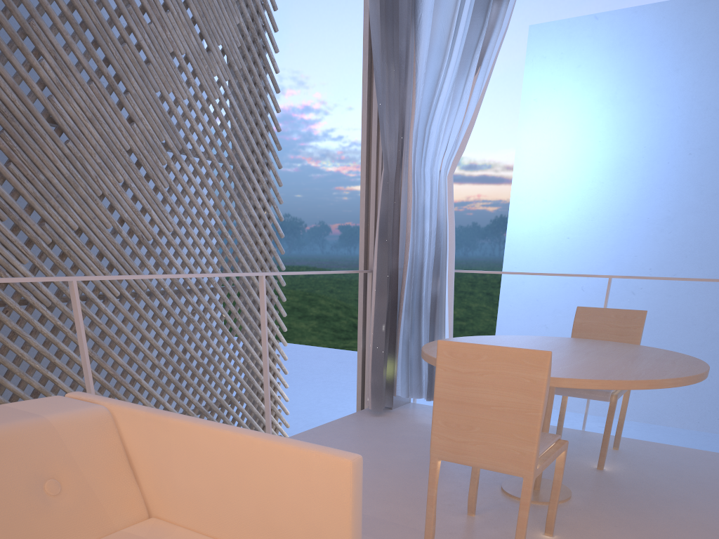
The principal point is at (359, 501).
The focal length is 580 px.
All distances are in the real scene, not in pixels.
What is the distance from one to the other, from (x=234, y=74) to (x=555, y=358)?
3739 millimetres

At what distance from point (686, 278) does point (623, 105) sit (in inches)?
255

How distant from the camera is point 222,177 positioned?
3.62 m

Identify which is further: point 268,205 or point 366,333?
point 268,205

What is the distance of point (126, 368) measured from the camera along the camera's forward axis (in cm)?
323

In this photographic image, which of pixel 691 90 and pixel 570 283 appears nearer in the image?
pixel 691 90

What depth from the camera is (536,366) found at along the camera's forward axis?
899mm

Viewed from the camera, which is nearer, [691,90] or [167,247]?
[167,247]

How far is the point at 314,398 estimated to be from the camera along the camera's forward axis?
836 cm

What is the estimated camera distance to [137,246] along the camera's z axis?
314 centimetres

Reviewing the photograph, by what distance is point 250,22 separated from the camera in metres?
3.57

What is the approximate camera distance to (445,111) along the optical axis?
5.80 feet

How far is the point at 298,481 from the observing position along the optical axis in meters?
0.63

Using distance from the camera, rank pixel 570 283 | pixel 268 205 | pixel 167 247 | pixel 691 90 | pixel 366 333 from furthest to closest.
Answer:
pixel 570 283, pixel 691 90, pixel 268 205, pixel 167 247, pixel 366 333

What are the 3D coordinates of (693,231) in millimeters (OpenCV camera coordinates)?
(3778, -3062, 6538)

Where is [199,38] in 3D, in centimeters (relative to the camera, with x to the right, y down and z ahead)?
(-90, -259, 323)

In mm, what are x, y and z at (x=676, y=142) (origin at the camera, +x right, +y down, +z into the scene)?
(3490, -3961, 6361)

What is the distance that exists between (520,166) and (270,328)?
486cm

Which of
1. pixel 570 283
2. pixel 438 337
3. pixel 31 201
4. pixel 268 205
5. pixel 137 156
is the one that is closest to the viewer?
pixel 438 337

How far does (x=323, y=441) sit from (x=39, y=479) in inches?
45.4

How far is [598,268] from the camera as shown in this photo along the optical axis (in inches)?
282

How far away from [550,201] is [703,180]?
5.46ft

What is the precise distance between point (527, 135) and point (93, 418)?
812 centimetres
